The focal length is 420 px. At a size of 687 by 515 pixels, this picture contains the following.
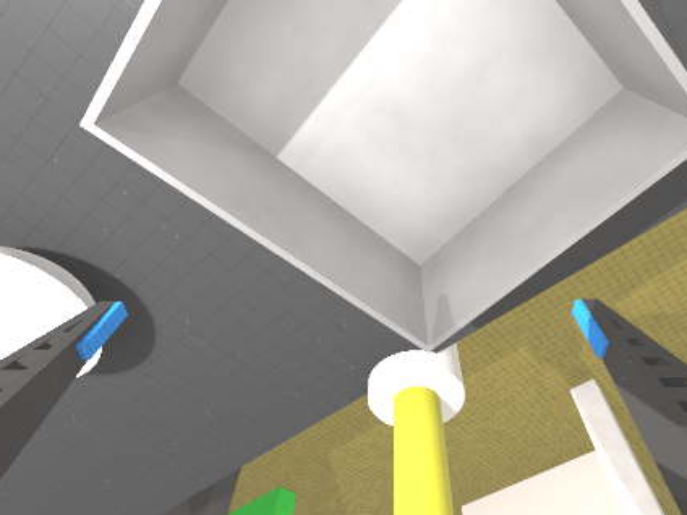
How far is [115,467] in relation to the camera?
0.519 meters

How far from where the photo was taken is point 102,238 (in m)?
0.337

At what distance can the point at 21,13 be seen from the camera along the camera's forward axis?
0.252m

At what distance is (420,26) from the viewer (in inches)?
8.84

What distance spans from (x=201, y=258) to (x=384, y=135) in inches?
6.76

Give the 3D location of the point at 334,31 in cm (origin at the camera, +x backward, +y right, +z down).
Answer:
(-23.2, -0.3, -12.9)

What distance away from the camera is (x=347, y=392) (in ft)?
1.365

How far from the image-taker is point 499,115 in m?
0.247

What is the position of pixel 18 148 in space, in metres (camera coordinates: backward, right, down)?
(-0.301, -0.207, -0.073)

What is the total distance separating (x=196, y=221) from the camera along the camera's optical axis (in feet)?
1.048

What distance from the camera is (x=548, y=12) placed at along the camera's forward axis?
211 millimetres
